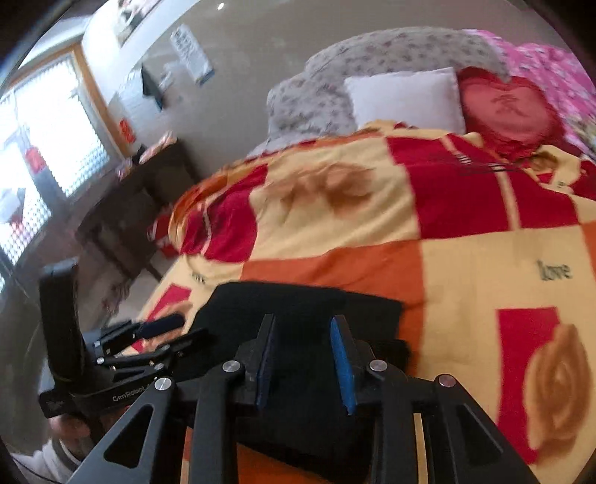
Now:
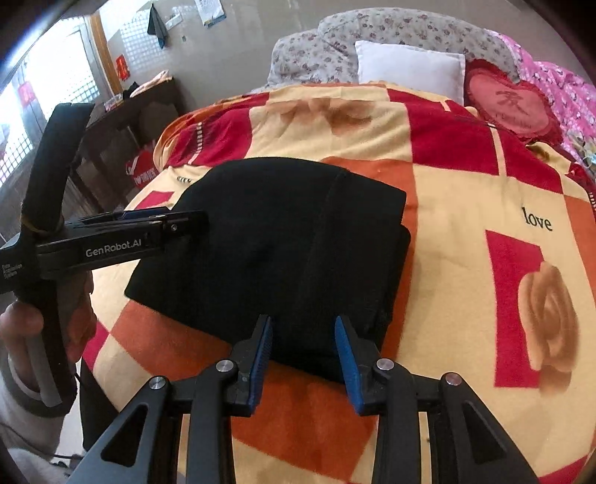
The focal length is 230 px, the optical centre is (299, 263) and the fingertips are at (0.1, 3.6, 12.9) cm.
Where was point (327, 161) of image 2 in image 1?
[333, 255]
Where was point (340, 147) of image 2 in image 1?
[344, 233]
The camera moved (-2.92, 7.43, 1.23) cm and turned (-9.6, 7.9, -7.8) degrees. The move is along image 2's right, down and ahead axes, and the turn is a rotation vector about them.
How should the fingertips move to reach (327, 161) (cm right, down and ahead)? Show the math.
Match in image 1: (333, 255)
Lens distortion: too large to triangulate
Estimated depth ≈ 27.2 cm
Right of the camera ≈ 3.6 cm
Down from the camera ≈ -13.2 cm
From the fingertips = (right, down, depth) - fingertips = (3.6, -13.2, 27.2) - (0.1, 3.6, 12.9) = (3.5, -16.8, 14.3) cm
Between the fingers? no
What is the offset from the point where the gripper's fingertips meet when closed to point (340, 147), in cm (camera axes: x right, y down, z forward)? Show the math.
Match in image 1: (344, 233)
Lens distortion: too large to triangulate
Estimated depth ≈ 28.2 cm
Right of the camera ≈ 5.6 cm
Down from the camera ≈ -15.8 cm
From the fingertips = (right, down, depth) - fingertips = (5.6, -15.8, 28.2) - (0.1, 3.6, 12.9) = (5.5, -19.4, 15.3) cm
Between the fingers? no
